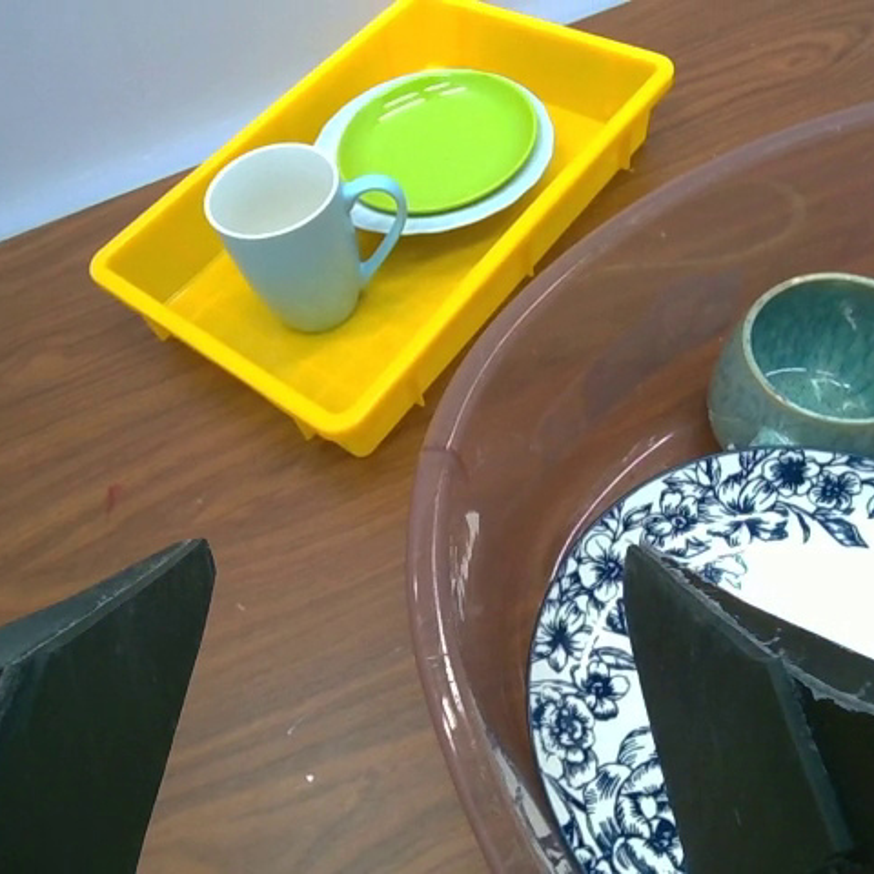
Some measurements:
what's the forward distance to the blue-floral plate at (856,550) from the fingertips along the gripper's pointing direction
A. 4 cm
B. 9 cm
B

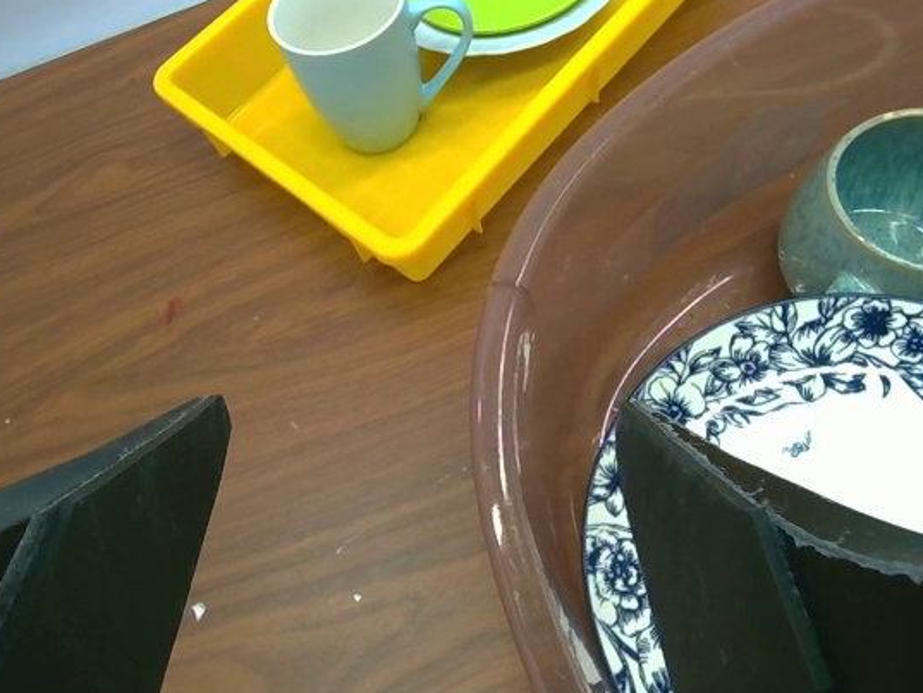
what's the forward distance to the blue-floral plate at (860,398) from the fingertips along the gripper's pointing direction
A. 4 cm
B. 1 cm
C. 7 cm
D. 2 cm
C

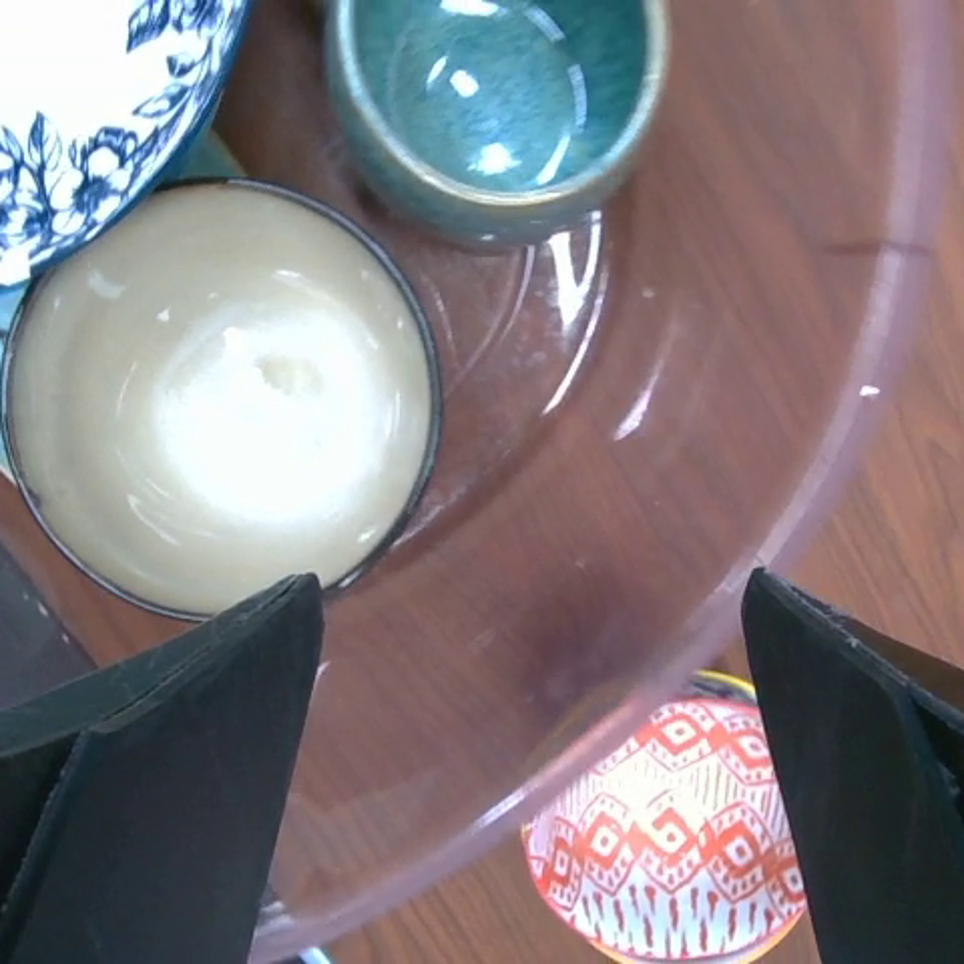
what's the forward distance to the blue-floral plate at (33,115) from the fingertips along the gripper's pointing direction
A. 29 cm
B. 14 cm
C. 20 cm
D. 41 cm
B

